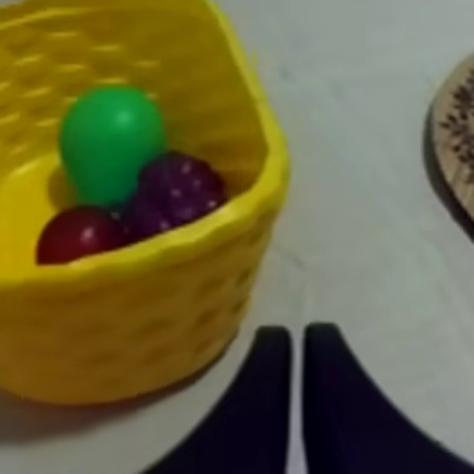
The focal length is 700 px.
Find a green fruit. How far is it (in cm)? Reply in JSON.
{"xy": [111, 129], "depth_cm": 35.9}
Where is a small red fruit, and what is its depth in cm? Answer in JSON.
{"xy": [83, 233], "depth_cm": 32.0}
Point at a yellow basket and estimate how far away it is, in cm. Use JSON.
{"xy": [86, 331], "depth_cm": 23.7}
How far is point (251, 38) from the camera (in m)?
0.541
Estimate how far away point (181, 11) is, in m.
0.385
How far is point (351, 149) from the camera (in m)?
0.425
